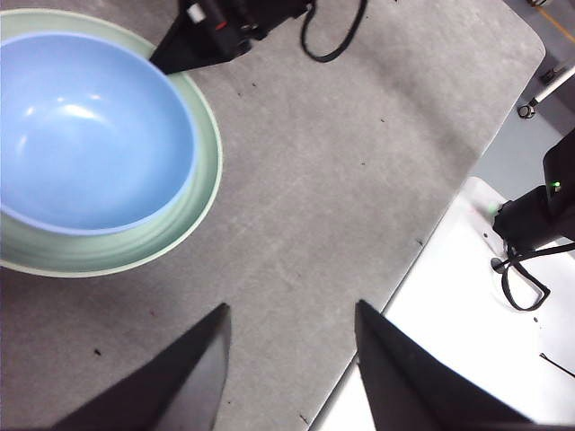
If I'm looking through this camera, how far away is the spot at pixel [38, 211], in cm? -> 27.8
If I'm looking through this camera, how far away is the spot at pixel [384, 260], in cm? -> 40.9
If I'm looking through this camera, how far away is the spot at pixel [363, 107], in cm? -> 49.8
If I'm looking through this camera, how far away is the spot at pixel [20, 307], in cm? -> 27.3
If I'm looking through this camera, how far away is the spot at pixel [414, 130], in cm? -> 51.6
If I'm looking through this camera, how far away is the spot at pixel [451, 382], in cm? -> 7.7
